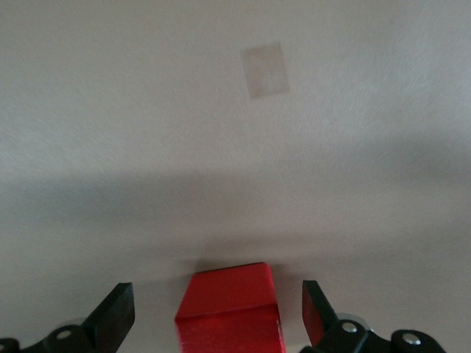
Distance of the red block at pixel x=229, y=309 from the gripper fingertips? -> about 1.3 in
